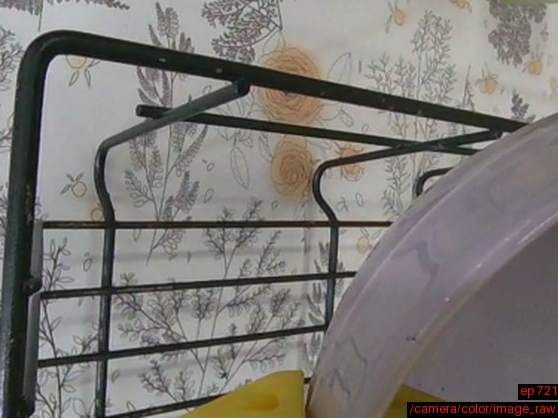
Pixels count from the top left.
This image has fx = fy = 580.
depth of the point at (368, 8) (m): 0.314
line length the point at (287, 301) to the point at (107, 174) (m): 0.113
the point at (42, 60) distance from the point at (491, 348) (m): 0.108
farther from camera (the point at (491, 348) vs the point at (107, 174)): point at (107, 174)
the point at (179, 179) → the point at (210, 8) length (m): 0.079
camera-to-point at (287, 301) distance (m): 0.303
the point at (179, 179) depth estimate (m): 0.262
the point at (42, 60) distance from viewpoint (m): 0.115
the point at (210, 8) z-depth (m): 0.262
